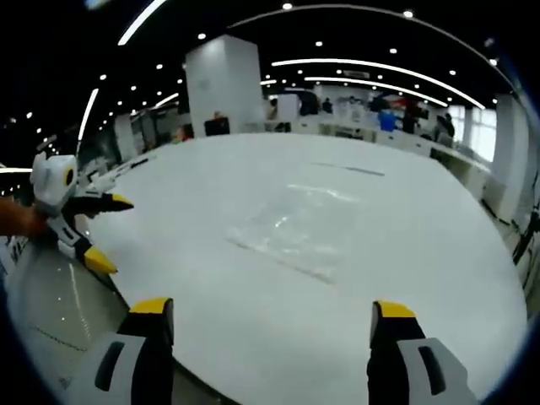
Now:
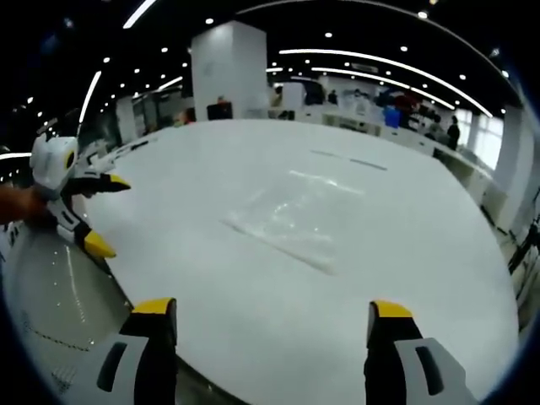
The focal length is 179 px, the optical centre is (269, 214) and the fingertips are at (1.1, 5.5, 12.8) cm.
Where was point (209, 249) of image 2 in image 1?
[212, 265]
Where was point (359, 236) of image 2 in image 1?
[360, 244]
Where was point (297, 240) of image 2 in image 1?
[299, 252]
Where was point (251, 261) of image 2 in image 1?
[254, 275]
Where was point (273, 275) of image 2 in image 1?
[276, 287]
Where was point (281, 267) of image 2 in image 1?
[284, 280]
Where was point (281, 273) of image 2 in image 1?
[284, 285]
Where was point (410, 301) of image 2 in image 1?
[412, 303]
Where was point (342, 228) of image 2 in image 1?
[342, 237]
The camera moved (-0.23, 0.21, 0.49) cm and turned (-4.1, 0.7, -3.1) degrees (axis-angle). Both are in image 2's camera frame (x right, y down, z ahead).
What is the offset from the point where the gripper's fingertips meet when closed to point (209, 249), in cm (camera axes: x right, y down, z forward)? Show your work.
Same point in image 1: (212, 265)
Lens distortion: small
Without the rotation = (212, 265) rotated by (4.1, -0.7, 3.1) degrees = (208, 248)
Disparity in x = 208 - 209 = -1 px, too small to triangulate
Depth ≈ 22.2 cm
Right of the camera ≈ -7.8 cm
Down from the camera ≈ 4.5 cm
From the fingertips = (right, down, depth) - fingertips = (-7.8, 4.5, 22.2) - (1.1, 5.5, 12.8) = (-8.9, -1.0, 9.4) cm
Between the fingers? no
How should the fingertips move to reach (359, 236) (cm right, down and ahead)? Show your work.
Same point in image 1: (360, 244)
Lens distortion: small
Without the rotation = (360, 244) rotated by (4.1, -0.7, 3.1) degrees = (355, 236)
Disparity in x = 355 - 359 = -4 px, too small to triangulate
Depth ≈ 23.6 cm
Right of the camera ≈ 13.2 cm
Down from the camera ≈ 3.2 cm
From the fingertips = (right, down, depth) - fingertips = (13.2, 3.2, 23.6) - (1.1, 5.5, 12.8) = (12.1, -2.3, 10.8) cm
Between the fingers? no
